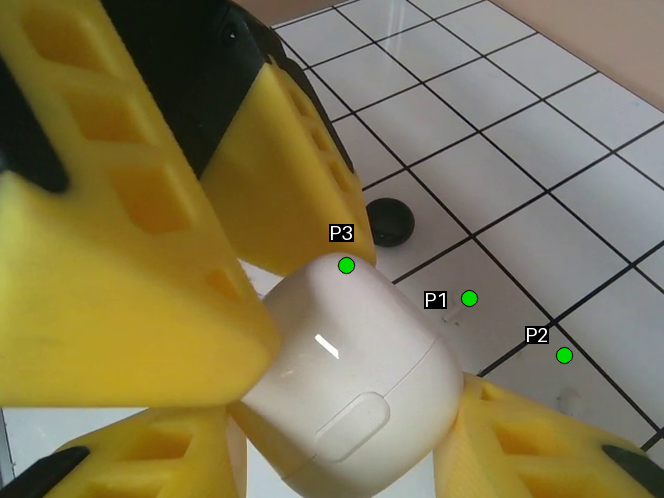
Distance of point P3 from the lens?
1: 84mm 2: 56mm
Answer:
1
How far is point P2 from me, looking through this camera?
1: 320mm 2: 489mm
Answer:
1
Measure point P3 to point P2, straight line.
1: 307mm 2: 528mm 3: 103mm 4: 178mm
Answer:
1
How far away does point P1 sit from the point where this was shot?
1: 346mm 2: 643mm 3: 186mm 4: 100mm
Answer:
1
